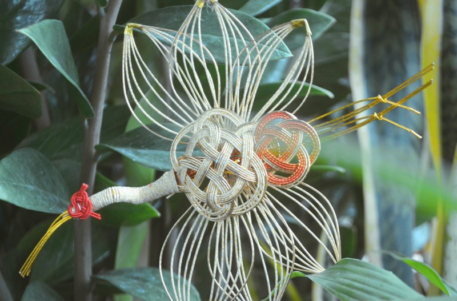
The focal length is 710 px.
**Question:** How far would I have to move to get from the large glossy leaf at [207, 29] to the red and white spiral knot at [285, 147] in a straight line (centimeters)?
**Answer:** 10.6

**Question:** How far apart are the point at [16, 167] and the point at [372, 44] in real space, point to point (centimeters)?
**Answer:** 30.0

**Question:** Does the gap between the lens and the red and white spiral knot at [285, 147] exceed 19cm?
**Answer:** yes

